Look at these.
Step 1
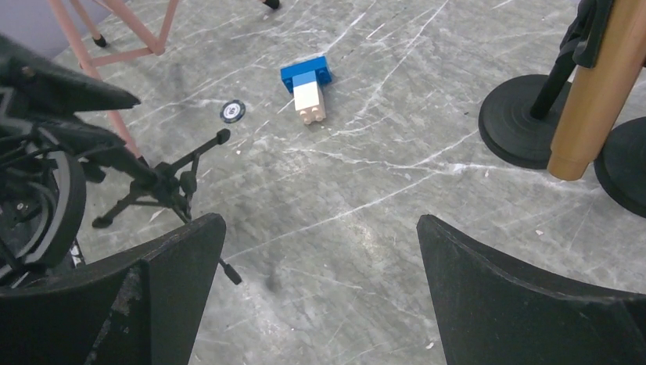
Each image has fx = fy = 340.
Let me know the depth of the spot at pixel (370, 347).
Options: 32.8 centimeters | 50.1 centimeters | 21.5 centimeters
32.8 centimeters
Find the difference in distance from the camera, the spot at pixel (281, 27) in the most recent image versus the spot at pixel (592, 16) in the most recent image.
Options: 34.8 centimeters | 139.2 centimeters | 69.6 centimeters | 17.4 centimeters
34.8 centimeters
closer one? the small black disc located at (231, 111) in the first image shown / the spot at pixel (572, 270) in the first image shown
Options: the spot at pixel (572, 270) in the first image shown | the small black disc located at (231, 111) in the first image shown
the spot at pixel (572, 270) in the first image shown
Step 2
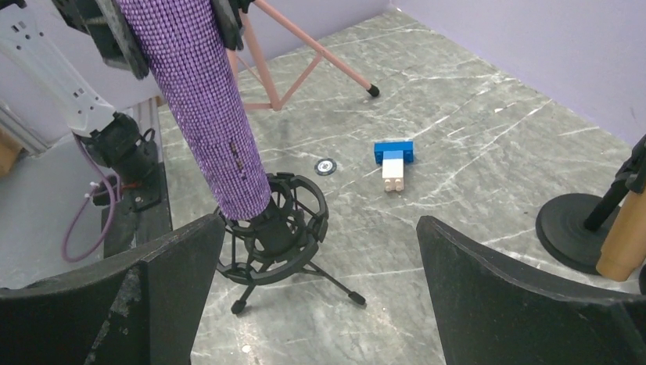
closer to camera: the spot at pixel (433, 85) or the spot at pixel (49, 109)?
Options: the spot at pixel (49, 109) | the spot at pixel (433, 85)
the spot at pixel (433, 85)
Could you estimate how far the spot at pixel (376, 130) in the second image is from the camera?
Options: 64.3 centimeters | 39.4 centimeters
64.3 centimeters
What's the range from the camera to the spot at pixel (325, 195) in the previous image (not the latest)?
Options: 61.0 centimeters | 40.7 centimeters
40.7 centimeters
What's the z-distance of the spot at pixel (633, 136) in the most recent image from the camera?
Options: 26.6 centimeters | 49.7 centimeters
49.7 centimeters
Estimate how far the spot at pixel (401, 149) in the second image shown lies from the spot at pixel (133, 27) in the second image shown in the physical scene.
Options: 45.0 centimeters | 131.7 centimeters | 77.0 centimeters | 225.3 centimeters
45.0 centimeters
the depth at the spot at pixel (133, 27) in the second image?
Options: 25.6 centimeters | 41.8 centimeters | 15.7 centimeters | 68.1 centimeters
15.7 centimeters
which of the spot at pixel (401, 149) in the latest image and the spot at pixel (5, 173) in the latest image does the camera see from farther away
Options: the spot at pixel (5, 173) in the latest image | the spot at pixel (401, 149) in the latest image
the spot at pixel (5, 173) in the latest image
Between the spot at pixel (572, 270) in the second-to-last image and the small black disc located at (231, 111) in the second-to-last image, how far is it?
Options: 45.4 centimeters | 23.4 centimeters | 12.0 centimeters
45.4 centimeters
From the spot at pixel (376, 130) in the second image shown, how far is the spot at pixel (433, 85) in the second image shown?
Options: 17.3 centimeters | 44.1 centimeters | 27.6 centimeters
17.3 centimeters
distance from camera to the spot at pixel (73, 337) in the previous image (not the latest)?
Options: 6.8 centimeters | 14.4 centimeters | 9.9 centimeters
6.8 centimeters
